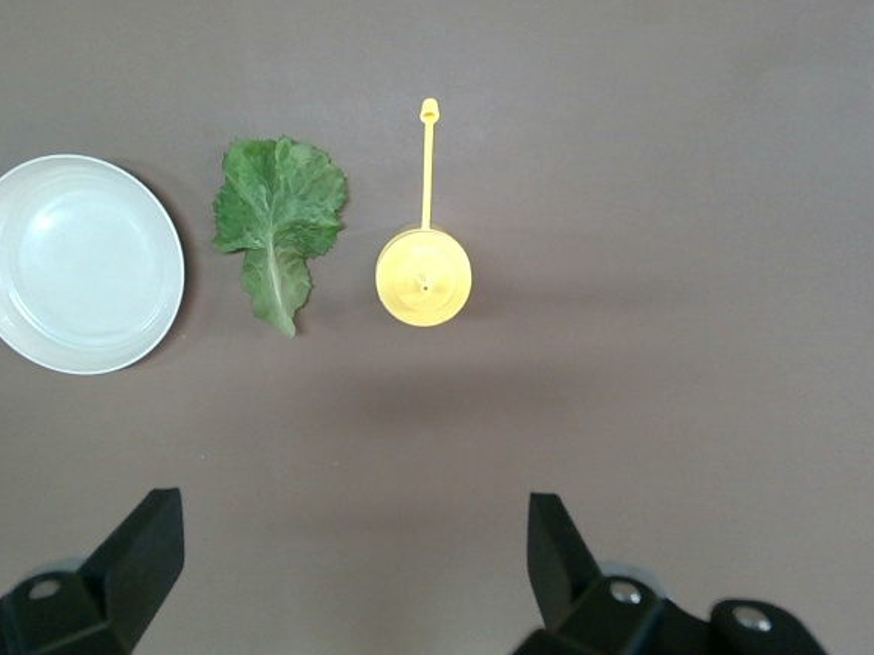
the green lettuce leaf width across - 108 mm
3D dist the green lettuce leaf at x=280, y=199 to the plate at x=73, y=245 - 201 mm
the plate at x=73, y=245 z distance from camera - 539 mm
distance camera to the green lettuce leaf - 518 mm
